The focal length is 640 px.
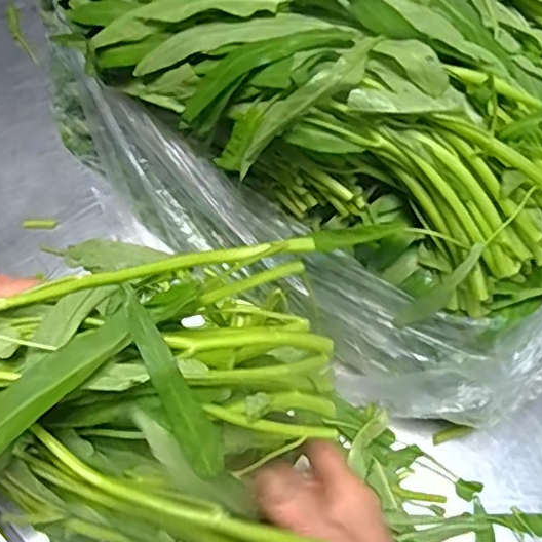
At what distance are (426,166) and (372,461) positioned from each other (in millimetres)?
258

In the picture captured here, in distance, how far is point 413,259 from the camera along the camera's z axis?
17.26 inches

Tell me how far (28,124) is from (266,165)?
0.36 metres

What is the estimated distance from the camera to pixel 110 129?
0.58m

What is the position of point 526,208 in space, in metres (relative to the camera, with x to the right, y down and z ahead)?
(0.151, -0.037, 0.393)

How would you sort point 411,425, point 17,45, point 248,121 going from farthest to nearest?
point 17,45 > point 411,425 > point 248,121

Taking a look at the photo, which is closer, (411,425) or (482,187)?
(482,187)

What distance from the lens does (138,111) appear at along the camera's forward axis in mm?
535

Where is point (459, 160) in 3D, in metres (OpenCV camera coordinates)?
(0.111, -0.065, 0.389)

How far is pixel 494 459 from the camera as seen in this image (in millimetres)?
548

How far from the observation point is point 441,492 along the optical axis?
0.53 metres

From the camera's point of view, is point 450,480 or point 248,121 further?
point 450,480

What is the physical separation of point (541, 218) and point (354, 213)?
0.11m

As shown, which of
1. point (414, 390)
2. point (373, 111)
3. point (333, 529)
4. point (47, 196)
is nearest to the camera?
point (333, 529)

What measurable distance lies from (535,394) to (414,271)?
0.495ft

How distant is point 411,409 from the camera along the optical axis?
50.2 cm

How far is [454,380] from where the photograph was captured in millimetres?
475

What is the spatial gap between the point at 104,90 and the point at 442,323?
34.3 cm

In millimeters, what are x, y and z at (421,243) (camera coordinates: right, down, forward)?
(99, -18, 435)

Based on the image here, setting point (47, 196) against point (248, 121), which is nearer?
point (248, 121)

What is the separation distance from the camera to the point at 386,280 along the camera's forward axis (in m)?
0.45

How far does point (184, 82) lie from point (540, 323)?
298 millimetres

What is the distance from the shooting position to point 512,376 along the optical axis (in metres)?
0.46
